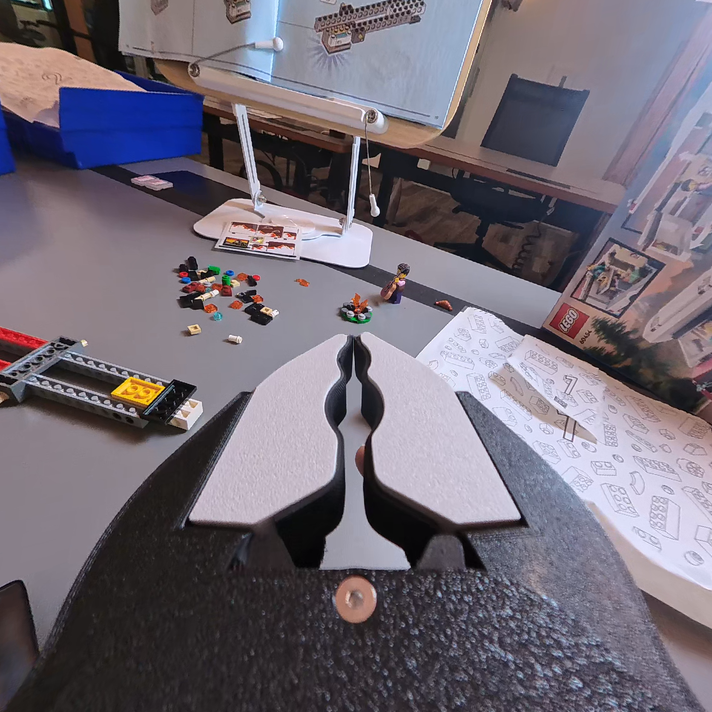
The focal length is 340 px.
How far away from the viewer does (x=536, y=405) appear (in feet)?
0.95

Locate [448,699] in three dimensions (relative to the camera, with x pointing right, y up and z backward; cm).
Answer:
(1.1, -4.1, -4.0)

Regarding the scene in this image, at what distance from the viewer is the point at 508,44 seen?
492.8 centimetres

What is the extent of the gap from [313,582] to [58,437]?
0.21m

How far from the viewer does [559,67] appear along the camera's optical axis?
15.524 ft

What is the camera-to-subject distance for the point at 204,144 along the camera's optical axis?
11.020 ft

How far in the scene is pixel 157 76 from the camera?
14.596ft

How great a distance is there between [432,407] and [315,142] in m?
1.80

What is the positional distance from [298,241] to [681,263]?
0.39m

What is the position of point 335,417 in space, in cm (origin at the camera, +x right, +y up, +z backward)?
(-0.6, -1.8, -9.8)

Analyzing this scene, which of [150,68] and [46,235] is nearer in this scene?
[46,235]

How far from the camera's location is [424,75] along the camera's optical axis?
32.6 cm

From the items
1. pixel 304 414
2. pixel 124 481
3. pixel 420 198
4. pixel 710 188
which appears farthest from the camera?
pixel 420 198

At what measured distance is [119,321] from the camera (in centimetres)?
27.8

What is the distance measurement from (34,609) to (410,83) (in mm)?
447

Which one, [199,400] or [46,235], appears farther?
[46,235]

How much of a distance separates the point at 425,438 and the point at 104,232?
1.497ft

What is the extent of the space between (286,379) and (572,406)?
0.901ft

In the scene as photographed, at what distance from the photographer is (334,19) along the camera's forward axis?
32.6 cm

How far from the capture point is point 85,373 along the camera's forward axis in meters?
0.23

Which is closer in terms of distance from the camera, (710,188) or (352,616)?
(352,616)

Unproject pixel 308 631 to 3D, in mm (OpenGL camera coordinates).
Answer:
(-6, -37, -46)

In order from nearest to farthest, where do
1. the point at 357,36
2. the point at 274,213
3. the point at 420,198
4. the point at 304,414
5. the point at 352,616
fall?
the point at 352,616
the point at 304,414
the point at 357,36
the point at 274,213
the point at 420,198
